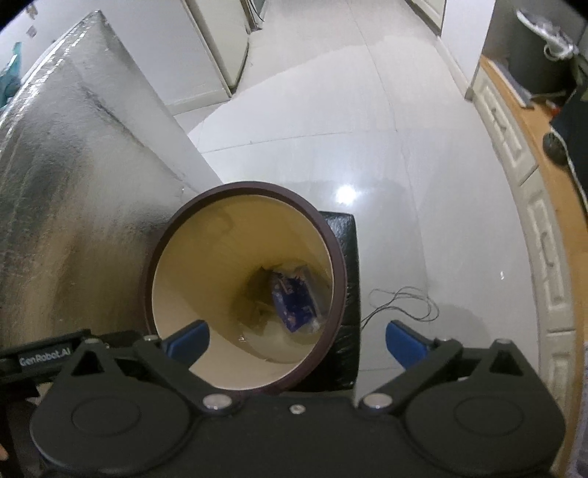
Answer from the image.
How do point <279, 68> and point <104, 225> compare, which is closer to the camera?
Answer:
Point <104, 225>.
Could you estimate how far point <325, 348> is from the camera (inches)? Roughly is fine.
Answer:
10 inches.
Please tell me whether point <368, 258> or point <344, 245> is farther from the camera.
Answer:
Point <368, 258>.
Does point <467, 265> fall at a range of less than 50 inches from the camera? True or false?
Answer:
True.
